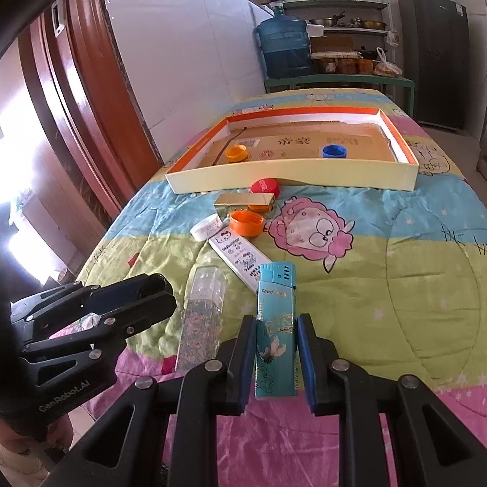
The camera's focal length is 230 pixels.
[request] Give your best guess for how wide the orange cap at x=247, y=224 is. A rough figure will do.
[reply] 3 cm, roughly.
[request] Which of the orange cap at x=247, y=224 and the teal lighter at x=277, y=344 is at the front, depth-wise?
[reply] The teal lighter sits closer.
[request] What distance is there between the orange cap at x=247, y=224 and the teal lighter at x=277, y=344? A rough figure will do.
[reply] My estimate is 11 cm.
